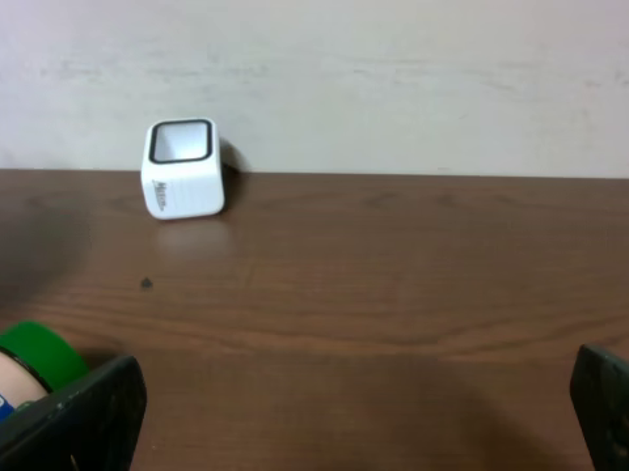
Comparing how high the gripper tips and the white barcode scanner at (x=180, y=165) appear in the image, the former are lower.
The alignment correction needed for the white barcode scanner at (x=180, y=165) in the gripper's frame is 19 centimetres left and 6 centimetres down.
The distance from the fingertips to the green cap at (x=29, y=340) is 24 centimetres.
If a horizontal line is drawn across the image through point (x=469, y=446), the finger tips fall above it.
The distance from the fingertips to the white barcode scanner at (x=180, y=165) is 44 centimetres.
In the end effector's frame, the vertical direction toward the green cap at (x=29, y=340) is down.
